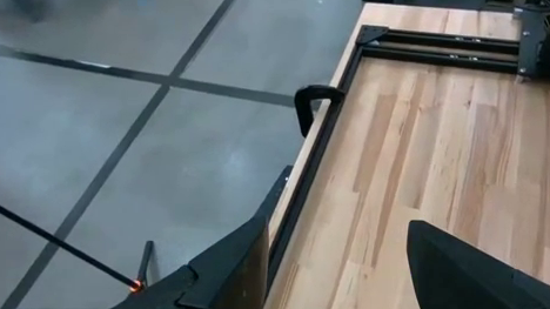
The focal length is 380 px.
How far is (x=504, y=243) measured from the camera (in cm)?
52.0

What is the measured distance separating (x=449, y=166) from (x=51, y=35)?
119.24 inches

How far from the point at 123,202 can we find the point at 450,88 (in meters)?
1.55

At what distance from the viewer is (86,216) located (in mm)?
1816

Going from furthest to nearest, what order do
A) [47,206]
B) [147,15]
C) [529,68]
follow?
[147,15]
[47,206]
[529,68]

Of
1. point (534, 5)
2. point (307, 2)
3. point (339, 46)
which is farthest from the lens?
point (307, 2)

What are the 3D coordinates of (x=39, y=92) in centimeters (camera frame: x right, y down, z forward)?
(-143.9, -37.8, 248.0)

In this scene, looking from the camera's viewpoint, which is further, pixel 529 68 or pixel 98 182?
pixel 98 182

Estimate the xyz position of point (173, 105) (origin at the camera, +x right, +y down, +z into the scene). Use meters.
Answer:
(-0.550, -0.267, 2.156)

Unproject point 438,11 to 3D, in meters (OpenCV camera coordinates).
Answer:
(0.370, -0.324, 0.842)

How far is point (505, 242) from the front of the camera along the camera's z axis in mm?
521

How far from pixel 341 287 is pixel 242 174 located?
126.0 centimetres

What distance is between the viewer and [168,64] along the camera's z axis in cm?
239.1

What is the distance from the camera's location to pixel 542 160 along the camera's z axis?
1.911 ft

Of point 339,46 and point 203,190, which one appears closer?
point 203,190

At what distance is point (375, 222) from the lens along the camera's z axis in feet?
1.93

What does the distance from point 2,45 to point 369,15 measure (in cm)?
297.3

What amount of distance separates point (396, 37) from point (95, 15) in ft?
8.90

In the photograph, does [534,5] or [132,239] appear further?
[132,239]

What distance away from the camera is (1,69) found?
271.0 centimetres

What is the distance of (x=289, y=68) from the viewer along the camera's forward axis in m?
2.14

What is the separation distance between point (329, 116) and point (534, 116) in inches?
14.30

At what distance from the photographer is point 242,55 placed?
229.5cm
